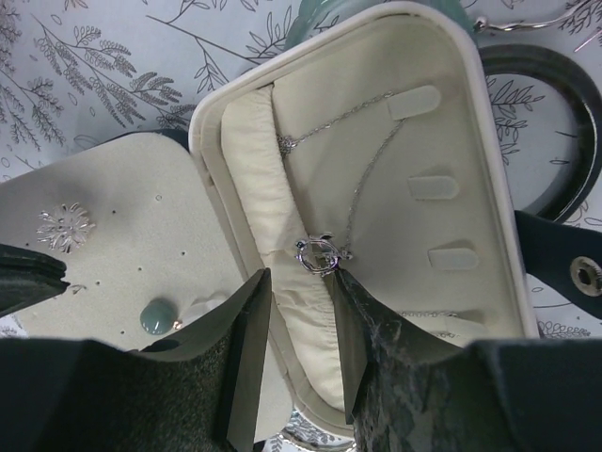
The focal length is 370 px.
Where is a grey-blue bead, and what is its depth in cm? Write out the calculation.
Location: (160, 315)
Edge pixels: (146, 330), (171, 304)
Size in pixels = √((171 − 146)² + (330 − 304)²) = 36 px
Real size ≈ 1.5 cm
Distance = focal length × real size / size in pixels = 370 × 1.5 / 36 = 15.4 cm
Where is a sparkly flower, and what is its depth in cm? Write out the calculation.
Location: (68, 226)
Edge pixels: (39, 228), (92, 228)
Size in pixels = 92 − 39 = 53 px
Real size ≈ 2.2 cm
Distance = focal length × real size / size in pixels = 370 × 2.2 / 53 = 15.4 cm
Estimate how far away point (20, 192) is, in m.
0.15
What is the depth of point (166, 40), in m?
0.17
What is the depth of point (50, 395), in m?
0.03
